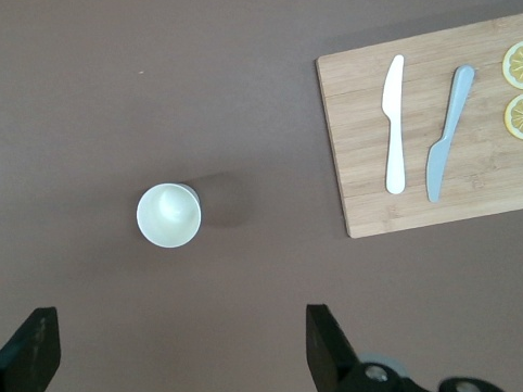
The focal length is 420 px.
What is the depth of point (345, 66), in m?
0.529
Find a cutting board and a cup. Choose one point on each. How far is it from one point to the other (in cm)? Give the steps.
Cutting board: at (497, 172), depth ≈ 52.2 cm
Cup: at (169, 215), depth ≈ 54.9 cm
Offset across the image ≈ 41.7 cm
Depth offset = 54.9 - 52.2 = 2.7 cm
Straight-line distance = √(offset across the image² + depth offset²) = √(41.7² + 2.7²) = 41.8 cm
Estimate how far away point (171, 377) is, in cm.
59.3
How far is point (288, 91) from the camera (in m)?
0.551
